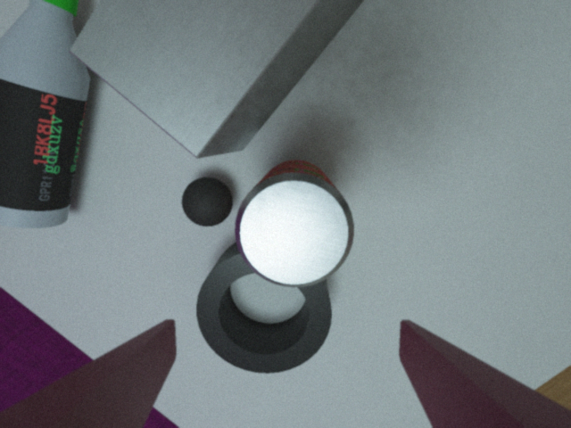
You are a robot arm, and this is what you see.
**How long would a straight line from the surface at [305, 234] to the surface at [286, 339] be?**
154 mm

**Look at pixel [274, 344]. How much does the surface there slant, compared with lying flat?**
90°

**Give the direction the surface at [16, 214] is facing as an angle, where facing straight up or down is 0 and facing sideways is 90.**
28°

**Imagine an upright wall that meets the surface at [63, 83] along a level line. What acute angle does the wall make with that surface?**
27°

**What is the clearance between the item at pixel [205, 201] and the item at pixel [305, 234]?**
21 mm

